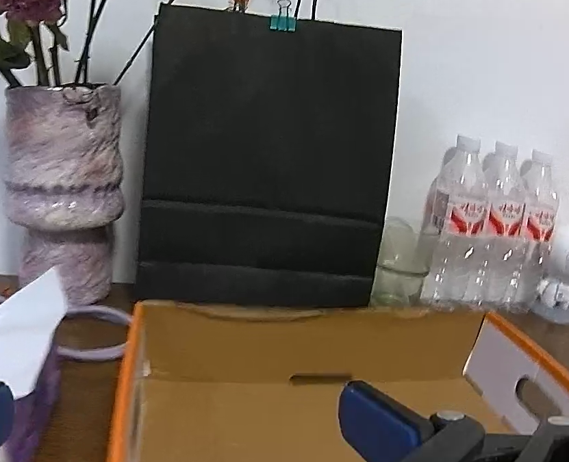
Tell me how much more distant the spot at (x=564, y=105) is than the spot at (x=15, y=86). 216 mm
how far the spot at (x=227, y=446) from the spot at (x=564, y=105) 662 mm
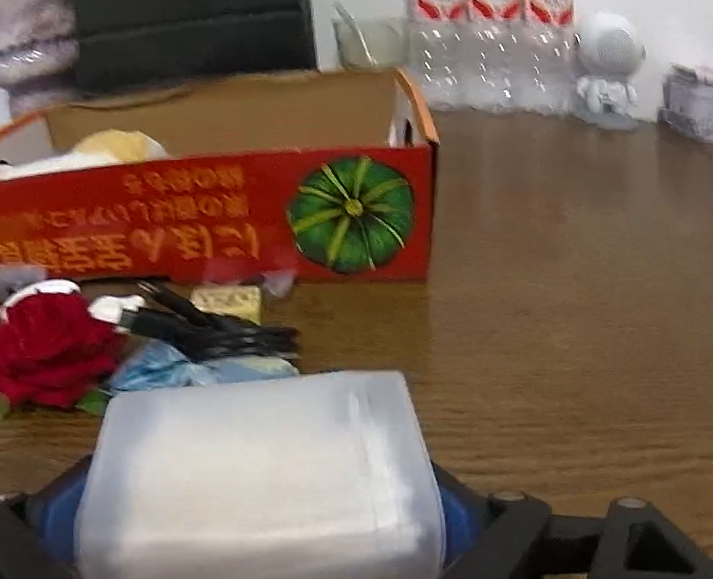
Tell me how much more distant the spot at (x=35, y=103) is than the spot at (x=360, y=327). 324 mm
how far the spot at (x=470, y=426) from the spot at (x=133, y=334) 136 mm
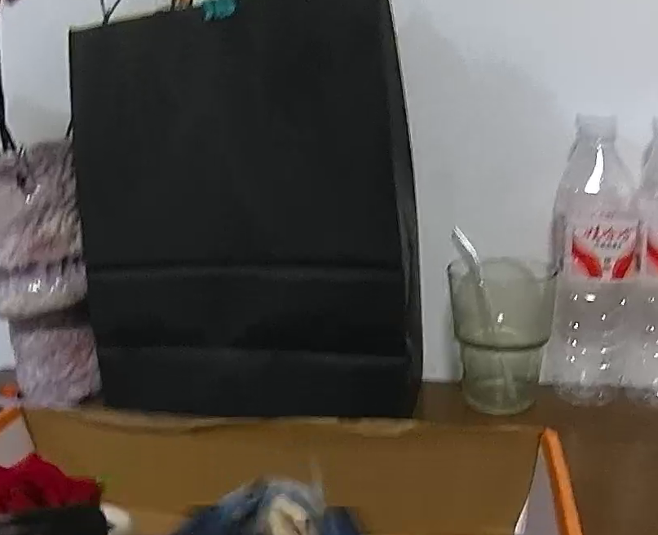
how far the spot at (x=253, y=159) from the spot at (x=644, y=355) 336 mm
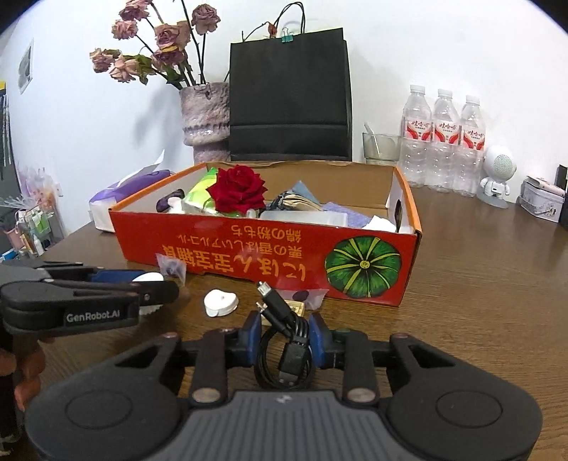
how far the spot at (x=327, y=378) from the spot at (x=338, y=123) 442 mm
